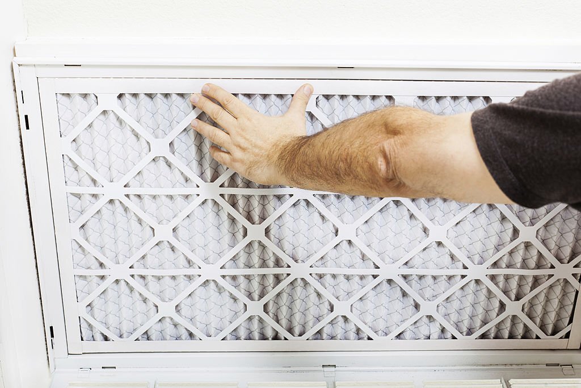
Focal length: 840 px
> How far off is the diamond lattice grille at column 292, row 240 from whoever took this picture? Reply in plain English.
From where the picture was taken, the diamond lattice grille at column 292, row 240 is about 1153 millimeters away.
> From this vantage point, how far off is the surface at column 53, row 221? Reply in plain English.
The scene depth at the surface at column 53, row 221 is 1124 millimeters.
> Compared with the surface at column 202, row 300, is the surface at column 413, row 171 closer to the camera? Answer yes or no.
yes
> What is the Euclidean distance between the surface at column 53, row 221 and the diamond lattice grille at column 292, row 240? Reply in plain English.
The straight-line distance between the surface at column 53, row 221 and the diamond lattice grille at column 292, row 240 is 322 millimeters.
> Tell me the distance between the surface at column 202, row 300 and the surface at column 413, row 171. Reply in plain English.
The real-world distance between the surface at column 202, row 300 and the surface at column 413, row 171 is approximately 447 millimeters.
> camera to the surface at column 429, row 230 distance pls
Reply in plain English.
The surface at column 429, row 230 is at a depth of 1141 millimeters.
